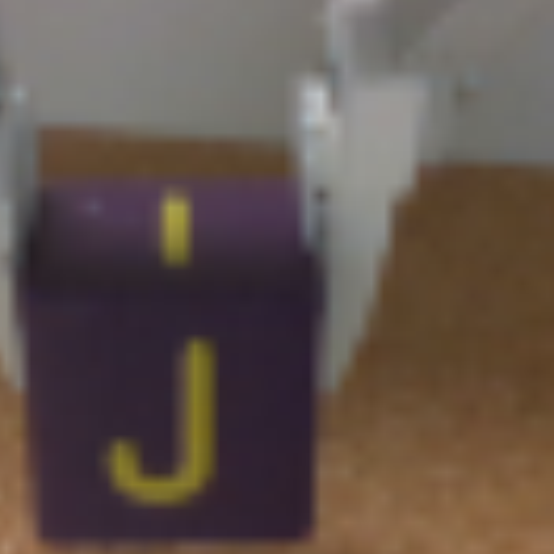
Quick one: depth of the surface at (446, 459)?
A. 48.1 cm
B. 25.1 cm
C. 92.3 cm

B.

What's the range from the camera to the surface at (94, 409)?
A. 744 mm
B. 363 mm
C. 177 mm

C.

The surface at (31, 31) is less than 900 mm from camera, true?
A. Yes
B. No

A.

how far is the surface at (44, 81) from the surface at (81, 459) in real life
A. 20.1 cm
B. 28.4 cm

B.

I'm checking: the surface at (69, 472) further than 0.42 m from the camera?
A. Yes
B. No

B.

